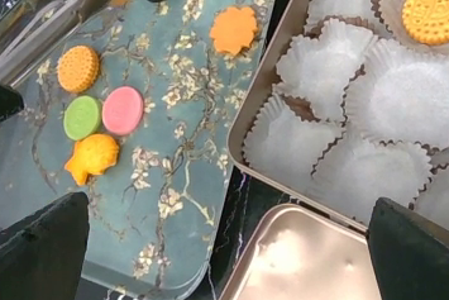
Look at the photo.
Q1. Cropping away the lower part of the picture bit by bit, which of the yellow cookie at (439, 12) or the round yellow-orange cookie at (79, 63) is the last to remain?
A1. the yellow cookie

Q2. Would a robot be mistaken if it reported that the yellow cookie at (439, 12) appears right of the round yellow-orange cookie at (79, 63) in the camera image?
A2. no

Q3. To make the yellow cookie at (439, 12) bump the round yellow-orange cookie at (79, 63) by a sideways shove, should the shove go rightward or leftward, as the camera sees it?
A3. leftward

